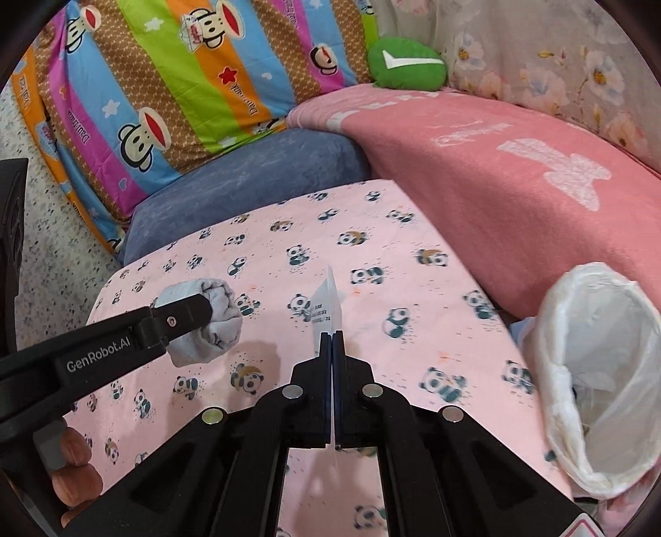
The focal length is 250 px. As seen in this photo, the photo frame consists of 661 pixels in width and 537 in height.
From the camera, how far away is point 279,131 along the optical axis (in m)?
0.889

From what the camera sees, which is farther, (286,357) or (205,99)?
(205,99)

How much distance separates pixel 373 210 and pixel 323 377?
0.303 meters

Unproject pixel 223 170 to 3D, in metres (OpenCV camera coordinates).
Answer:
(-0.339, -0.336, 0.702)

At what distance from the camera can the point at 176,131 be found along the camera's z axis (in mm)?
647

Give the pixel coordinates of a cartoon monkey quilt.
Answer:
(165, 83)

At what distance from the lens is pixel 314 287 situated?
277mm

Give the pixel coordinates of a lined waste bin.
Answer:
(599, 372)

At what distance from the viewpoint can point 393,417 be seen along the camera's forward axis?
0.067 metres

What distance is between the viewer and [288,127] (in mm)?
885

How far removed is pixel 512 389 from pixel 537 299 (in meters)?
0.251

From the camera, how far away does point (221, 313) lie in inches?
6.12

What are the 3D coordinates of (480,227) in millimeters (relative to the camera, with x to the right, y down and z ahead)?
(261, -89, 391)

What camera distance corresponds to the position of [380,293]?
0.253m

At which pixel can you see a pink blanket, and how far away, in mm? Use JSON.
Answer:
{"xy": [517, 174], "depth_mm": 288}

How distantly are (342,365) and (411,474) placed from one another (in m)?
0.055

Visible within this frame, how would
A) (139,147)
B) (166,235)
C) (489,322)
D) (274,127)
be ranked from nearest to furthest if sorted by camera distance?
(489,322) < (166,235) < (139,147) < (274,127)

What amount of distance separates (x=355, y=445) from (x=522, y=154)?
0.498m

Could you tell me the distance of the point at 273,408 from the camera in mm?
71

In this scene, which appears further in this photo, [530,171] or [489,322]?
[530,171]
